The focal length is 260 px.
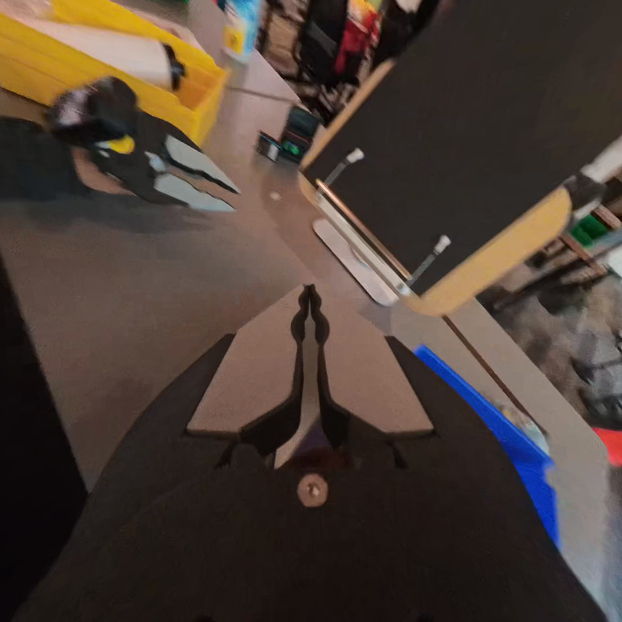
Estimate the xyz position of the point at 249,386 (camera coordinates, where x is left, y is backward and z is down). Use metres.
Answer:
(0.018, -0.076, 0.022)

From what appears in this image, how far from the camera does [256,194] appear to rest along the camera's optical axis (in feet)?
1.646

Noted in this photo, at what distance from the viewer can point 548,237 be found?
0.335m

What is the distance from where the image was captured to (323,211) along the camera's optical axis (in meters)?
0.412

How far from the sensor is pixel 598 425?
200.4 cm

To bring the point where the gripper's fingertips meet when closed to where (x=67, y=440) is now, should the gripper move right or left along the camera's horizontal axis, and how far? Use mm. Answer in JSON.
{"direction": "left", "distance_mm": 208}

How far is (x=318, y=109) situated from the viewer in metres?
2.586

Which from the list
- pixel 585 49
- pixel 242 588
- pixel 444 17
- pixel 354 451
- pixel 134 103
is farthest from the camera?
pixel 444 17

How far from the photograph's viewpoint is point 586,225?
5.800 feet

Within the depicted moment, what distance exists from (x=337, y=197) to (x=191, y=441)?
0.418m

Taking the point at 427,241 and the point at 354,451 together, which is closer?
the point at 354,451

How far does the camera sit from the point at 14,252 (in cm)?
28.0

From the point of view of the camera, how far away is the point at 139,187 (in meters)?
0.298

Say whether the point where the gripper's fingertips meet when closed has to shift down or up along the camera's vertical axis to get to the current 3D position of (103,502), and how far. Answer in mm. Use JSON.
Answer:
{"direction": "down", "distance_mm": 52}

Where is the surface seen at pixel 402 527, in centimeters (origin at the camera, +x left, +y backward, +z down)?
(-1.6, -4.5, 3.7)

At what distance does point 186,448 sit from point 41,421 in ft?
0.869

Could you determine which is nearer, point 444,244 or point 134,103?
point 134,103

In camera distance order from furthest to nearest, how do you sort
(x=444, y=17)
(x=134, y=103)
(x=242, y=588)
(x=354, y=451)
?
(x=444, y=17)
(x=134, y=103)
(x=354, y=451)
(x=242, y=588)

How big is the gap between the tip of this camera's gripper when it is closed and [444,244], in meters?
0.301

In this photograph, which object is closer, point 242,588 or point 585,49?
point 242,588

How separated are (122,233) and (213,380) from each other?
1.207 feet

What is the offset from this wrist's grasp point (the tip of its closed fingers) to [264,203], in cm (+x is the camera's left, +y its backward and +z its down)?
(8.8, -34.6, -19.1)

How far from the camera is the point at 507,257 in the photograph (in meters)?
0.352

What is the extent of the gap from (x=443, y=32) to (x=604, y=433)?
1.825 metres

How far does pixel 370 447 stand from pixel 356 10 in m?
3.483

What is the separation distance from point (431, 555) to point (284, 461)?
277 mm

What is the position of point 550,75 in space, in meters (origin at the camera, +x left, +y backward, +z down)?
(-0.299, -0.326, -0.294)
